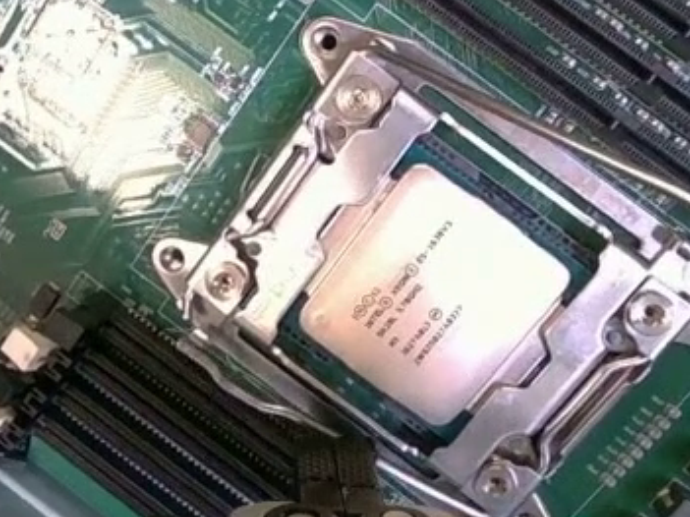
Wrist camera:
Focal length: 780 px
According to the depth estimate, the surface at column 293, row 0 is 14.9 centimeters from the camera.
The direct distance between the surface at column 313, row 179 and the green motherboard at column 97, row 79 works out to 5.1 centimeters.
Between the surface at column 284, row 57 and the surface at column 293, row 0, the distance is 1.1 centimeters.
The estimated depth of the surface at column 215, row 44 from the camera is 15.2 centimeters.
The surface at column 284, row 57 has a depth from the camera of 15.2 centimeters.
